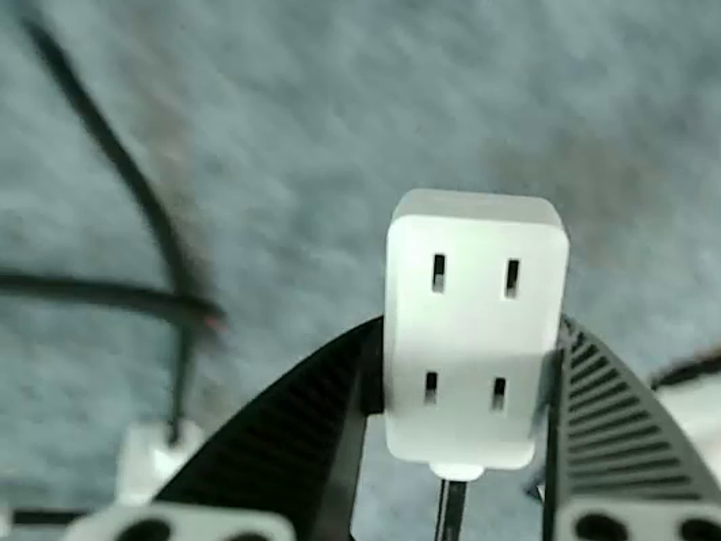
Could you tell me the width of the white socket block seen at (477, 261)? Tell me briefly. About 3.1 cm, judging by the image.
Estimate how far from the lens the white socket block seen at (477, 261) is. Tell me briefly. The white socket block seen at (477, 261) sits about 10.3 cm away.
